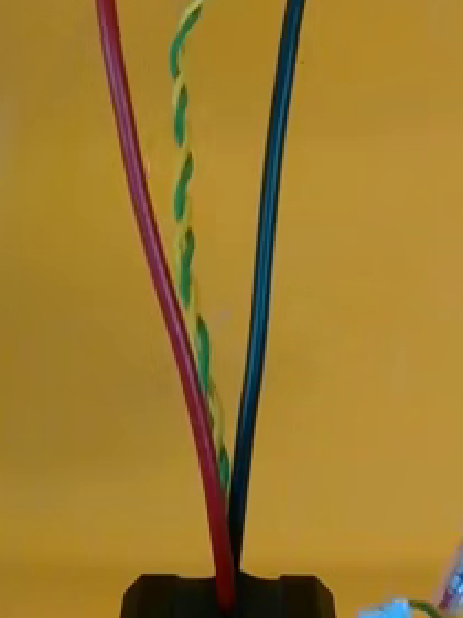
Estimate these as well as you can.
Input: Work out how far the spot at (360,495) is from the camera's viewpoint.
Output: I'd estimate 0.276 m.
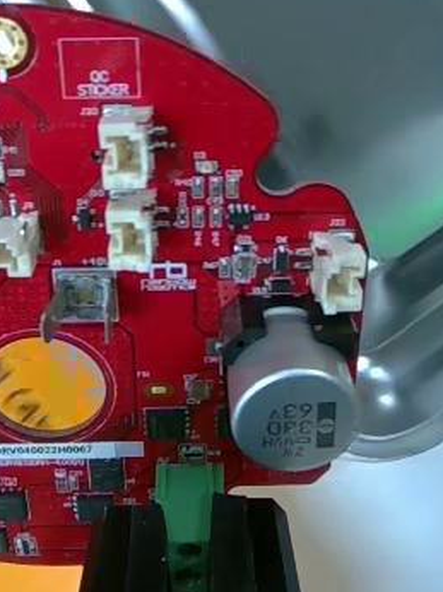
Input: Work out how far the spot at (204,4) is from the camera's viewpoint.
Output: I'd estimate 0.227 m.
